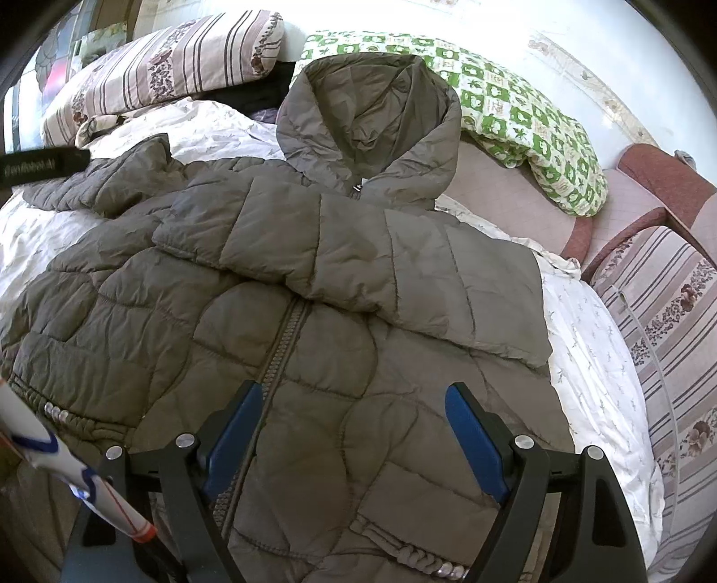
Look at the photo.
So how far away from us is the spot at pixel x=278, y=420 in this picture in centimeters?
Answer: approx. 13.8 cm
Has the spot at pixel x=315, y=395 got more than 23 cm of space between it and the camera? True or false?
Answer: false
I'd like the distance from the camera to the spot at pixel x=246, y=226. I need it in centimeters.
Answer: approx. 20.2 cm
Length of the straight line joining the spot at pixel x=461, y=167 and the spot at pixel x=278, y=420 in centimeters?
Answer: approx. 53.1 cm
Give me the depth of the spot at pixel x=461, y=167. I need it in centimeters.
Answer: approx. 46.0 cm
which is nearer, the spot at pixel x=132, y=381 or the spot at pixel x=237, y=227
Answer: the spot at pixel x=132, y=381
How far off is the spot at pixel x=276, y=375 from whoever took this picture in centimeters?
Answer: approx. 16.0 cm
